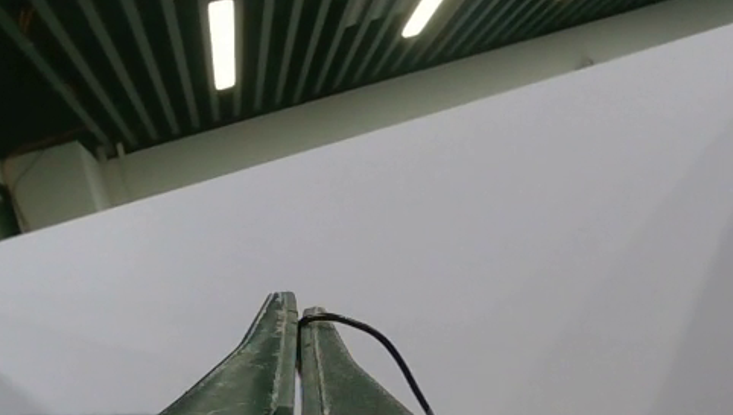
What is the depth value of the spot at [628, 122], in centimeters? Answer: Roughly 86.6 centimeters from the viewpoint.
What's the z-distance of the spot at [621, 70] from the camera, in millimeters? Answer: Around 873 millimeters.
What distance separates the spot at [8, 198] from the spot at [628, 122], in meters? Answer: approx 3.610 meters
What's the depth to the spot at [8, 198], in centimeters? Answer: It's about 357.8 centimeters away.
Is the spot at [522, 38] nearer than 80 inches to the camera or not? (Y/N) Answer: N
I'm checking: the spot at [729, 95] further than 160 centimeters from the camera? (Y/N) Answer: N
